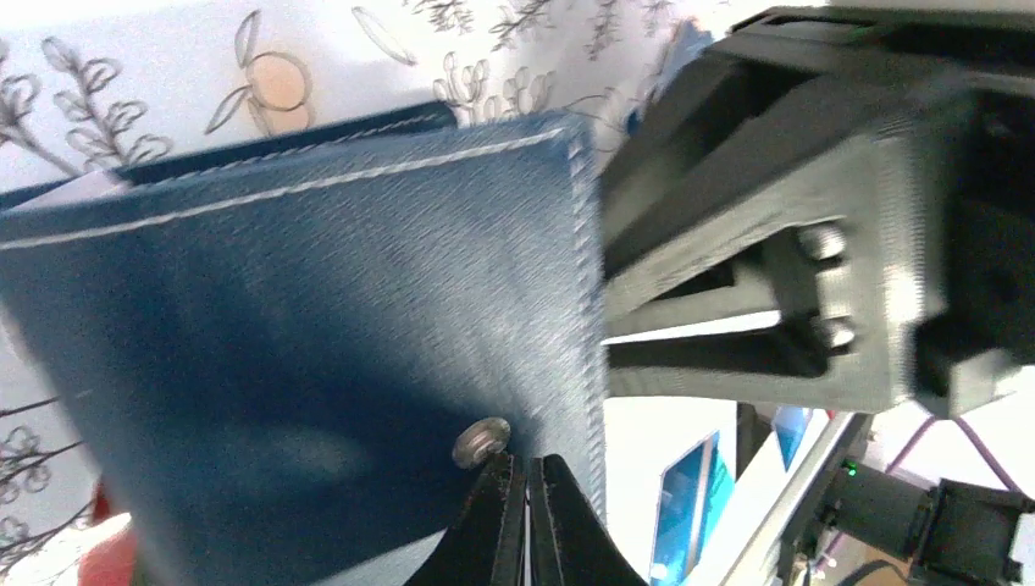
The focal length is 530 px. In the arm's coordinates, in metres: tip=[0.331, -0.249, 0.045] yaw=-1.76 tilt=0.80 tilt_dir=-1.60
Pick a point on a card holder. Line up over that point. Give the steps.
Card holder: pixel (310, 304)
Going straight down, the gripper lands at: (412, 408)
Error right in the image ≈ -0.031 m
Error up in the image ≈ 0.041 m
Image right, in the arm's axes = (cos(yaw), sin(yaw)) = (cos(-1.76), sin(-1.76)) = (-0.188, -0.982)
Image up, in the arm's axes = (-sin(yaw), cos(yaw)) = (0.982, -0.188)
Move = error right * image right + error up * image up = -0.031 * (-0.188, -0.982) + 0.041 * (0.982, -0.188) = (0.046, 0.023) m
Goal = tip + move = (0.331, -0.249) + (0.046, 0.023) = (0.377, -0.226) m
Distance to move = sqrt(0.046^2 + 0.023^2) = 0.051 m
Lined up already (within 0.02 m)? 0.051 >= 0.02, so no
